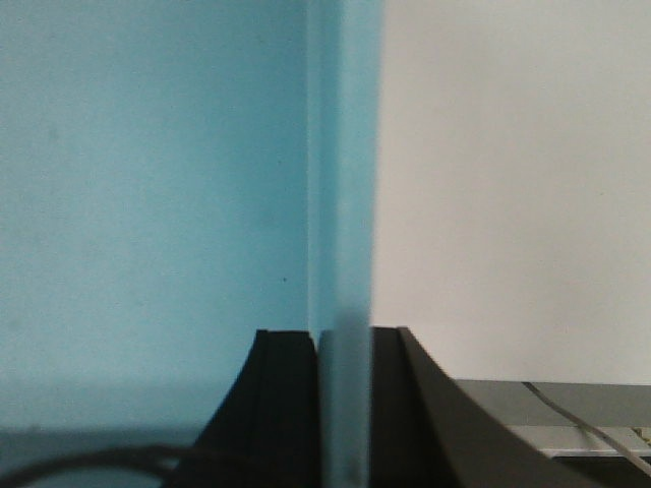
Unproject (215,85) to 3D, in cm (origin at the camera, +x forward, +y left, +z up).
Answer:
(20.6, 4.5, 5.7)

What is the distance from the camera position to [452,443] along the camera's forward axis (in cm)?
6.8

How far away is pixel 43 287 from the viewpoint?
209mm

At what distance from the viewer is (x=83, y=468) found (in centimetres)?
23.3

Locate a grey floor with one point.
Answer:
(600, 405)

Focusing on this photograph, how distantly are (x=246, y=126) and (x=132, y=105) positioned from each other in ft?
0.148

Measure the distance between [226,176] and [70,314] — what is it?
85 millimetres

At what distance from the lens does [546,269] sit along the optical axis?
0.880ft

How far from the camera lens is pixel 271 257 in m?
0.220

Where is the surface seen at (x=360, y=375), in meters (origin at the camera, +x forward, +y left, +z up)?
(0.078, -0.005, -0.023)

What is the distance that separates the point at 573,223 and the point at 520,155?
4.8cm

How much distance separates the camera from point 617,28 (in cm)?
24.5

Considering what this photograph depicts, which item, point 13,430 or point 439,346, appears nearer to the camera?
point 13,430

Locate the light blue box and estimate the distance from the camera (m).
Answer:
(152, 202), 0.203 m

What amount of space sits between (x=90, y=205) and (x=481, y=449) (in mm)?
181

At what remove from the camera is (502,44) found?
24.6 cm

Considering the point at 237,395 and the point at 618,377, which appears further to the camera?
the point at 618,377

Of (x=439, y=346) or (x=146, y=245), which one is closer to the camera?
(x=146, y=245)

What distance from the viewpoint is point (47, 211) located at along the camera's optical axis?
0.204m
